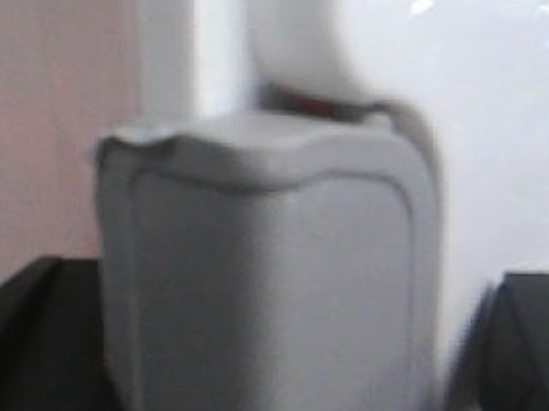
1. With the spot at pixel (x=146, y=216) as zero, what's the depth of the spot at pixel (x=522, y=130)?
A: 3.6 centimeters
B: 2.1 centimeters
A: 3.6 centimeters
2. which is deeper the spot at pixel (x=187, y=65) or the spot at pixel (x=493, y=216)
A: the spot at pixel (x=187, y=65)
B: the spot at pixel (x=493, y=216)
B: the spot at pixel (x=493, y=216)
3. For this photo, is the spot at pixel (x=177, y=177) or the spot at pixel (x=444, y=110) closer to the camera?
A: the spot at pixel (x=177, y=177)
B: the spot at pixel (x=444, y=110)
A: the spot at pixel (x=177, y=177)
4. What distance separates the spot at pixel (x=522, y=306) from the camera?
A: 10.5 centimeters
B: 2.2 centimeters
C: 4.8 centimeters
A: 10.5 centimeters
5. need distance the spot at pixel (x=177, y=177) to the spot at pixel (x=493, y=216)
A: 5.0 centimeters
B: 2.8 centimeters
A: 5.0 centimeters
